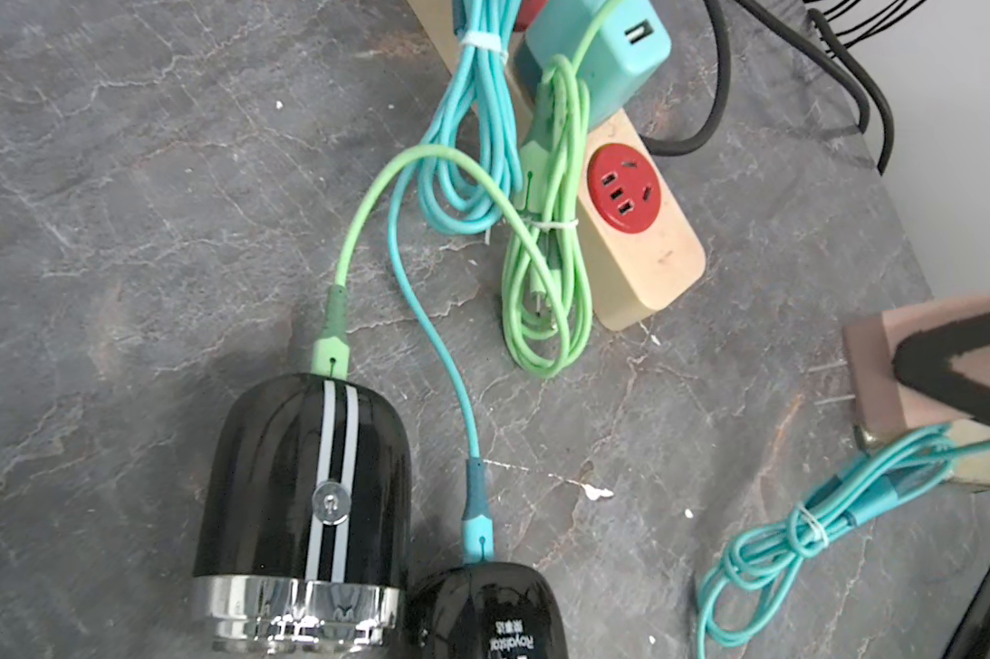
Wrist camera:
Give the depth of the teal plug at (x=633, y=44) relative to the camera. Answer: The teal plug at (x=633, y=44) sits about 204 mm away.
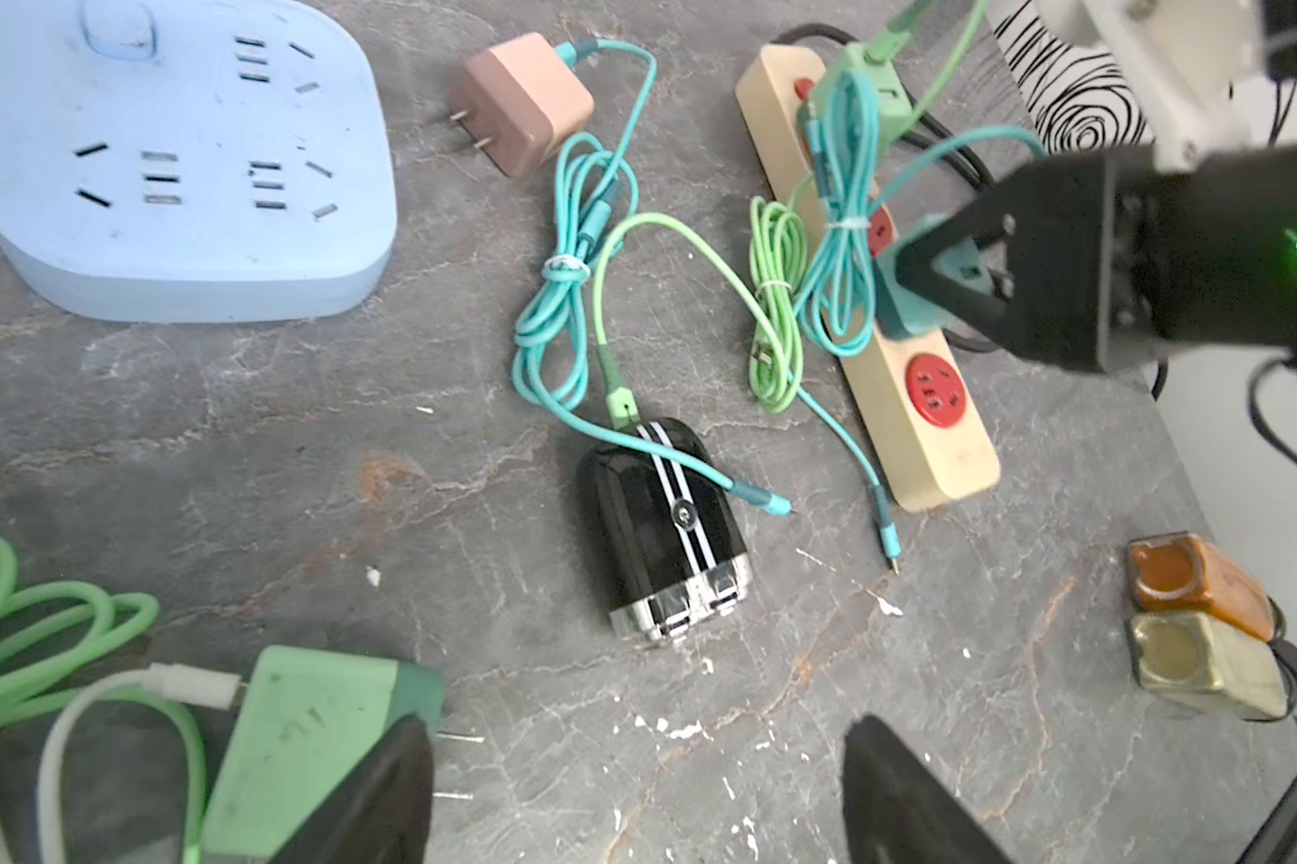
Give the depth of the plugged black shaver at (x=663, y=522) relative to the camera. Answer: The plugged black shaver at (x=663, y=522) sits about 213 mm away.
